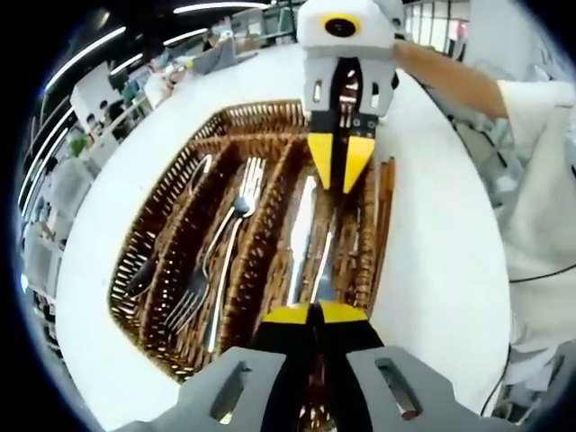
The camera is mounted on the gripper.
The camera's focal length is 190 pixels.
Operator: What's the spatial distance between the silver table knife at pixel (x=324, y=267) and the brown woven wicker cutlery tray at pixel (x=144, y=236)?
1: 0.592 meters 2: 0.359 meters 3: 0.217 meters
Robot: 3: 0.217 meters
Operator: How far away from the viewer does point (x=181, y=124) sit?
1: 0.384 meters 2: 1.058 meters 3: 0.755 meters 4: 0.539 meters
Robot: 1: 0.384 meters
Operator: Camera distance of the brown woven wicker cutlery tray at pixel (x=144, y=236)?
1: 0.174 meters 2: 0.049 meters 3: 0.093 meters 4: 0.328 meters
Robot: 1: 0.174 meters
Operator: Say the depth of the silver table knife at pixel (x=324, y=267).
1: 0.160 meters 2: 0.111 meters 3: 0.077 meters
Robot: 1: 0.160 meters
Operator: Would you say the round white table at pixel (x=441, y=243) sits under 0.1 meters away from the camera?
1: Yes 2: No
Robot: 2: No
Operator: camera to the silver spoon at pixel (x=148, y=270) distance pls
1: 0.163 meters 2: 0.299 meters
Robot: 1: 0.163 meters
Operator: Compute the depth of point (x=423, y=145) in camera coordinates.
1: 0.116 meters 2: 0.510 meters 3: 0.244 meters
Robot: 3: 0.244 meters
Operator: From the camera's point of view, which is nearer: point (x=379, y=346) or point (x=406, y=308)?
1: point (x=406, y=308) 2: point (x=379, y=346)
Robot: 2: point (x=379, y=346)
